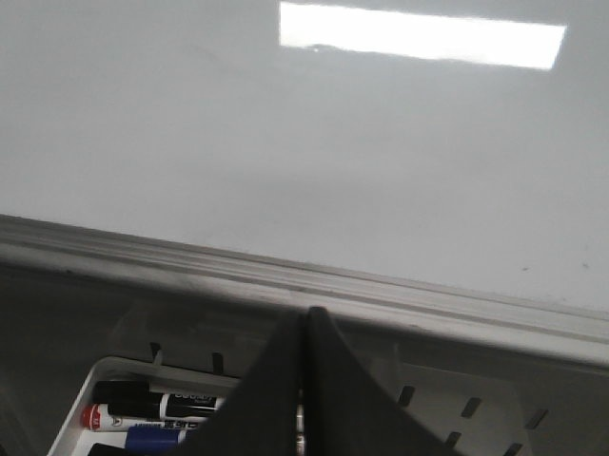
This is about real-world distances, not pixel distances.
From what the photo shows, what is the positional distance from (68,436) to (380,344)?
0.21 meters

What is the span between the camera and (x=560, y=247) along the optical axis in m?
0.18

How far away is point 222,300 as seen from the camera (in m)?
0.19

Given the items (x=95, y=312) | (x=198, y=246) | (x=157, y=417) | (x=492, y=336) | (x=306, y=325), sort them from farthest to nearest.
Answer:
1. (x=157, y=417)
2. (x=95, y=312)
3. (x=198, y=246)
4. (x=492, y=336)
5. (x=306, y=325)

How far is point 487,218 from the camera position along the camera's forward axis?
18.9 cm

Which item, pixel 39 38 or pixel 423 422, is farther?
pixel 423 422

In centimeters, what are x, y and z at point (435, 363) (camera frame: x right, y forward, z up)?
(5.1, 18.7, -5.8)

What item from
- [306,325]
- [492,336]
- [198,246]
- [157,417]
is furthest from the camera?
[157,417]

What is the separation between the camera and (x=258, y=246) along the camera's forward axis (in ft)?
0.64

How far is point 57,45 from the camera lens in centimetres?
21.1

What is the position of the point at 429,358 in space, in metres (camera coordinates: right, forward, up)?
(0.048, 0.186, -0.056)

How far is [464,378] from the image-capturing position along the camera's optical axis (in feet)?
0.63

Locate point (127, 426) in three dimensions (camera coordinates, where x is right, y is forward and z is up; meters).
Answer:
(-0.110, 0.286, -0.127)

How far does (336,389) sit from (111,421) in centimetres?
26.3

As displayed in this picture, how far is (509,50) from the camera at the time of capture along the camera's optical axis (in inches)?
7.53

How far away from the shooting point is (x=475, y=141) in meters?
0.19

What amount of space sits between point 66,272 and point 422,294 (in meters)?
0.14

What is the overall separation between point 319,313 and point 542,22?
15.9 cm

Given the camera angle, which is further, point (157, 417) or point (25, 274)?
point (157, 417)

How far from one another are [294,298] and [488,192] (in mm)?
89

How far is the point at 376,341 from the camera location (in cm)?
18.2

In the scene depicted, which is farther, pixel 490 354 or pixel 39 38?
pixel 39 38

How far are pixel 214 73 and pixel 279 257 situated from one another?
0.279 feet
